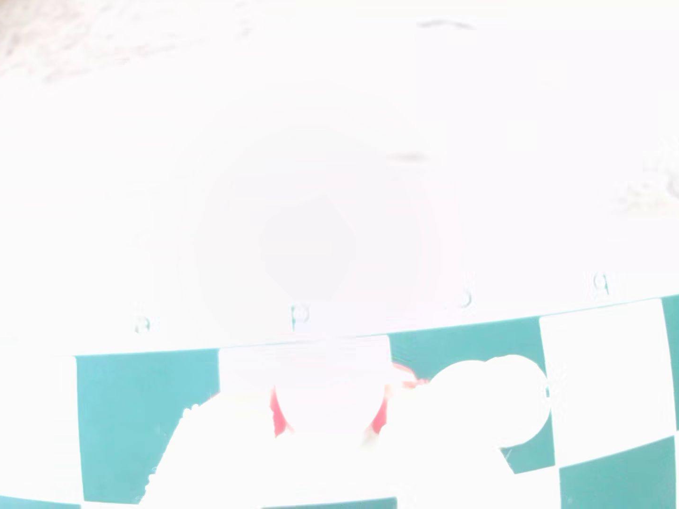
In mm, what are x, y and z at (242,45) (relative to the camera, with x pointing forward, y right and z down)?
(157, -28, -61)

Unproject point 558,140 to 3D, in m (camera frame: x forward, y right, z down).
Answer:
(0.146, 0.060, -0.032)

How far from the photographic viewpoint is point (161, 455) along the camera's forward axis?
0.118m

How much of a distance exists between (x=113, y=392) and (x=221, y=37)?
4.09 inches

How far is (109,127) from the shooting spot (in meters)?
0.148

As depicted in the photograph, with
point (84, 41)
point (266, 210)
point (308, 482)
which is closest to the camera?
point (308, 482)

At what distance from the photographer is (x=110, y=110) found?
150 millimetres

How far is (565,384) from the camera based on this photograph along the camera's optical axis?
0.124m

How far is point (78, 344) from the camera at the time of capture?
0.128 metres

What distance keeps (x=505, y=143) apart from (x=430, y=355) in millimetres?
60

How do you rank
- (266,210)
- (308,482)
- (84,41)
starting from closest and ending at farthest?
(308,482), (266,210), (84,41)

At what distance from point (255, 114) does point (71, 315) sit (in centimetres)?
7.0

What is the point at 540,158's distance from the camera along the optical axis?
14.4 centimetres

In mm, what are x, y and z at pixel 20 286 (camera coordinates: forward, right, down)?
(133, -84, 8)

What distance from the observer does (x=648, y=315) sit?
0.425 ft

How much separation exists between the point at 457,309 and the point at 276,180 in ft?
0.176

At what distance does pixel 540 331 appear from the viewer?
12.9 centimetres

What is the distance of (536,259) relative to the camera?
135 millimetres

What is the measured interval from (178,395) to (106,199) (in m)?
0.055

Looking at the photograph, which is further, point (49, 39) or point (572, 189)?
point (49, 39)

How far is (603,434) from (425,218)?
70 millimetres

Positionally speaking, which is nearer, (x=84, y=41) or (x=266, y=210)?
(x=266, y=210)

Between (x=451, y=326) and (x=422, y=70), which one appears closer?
(x=451, y=326)
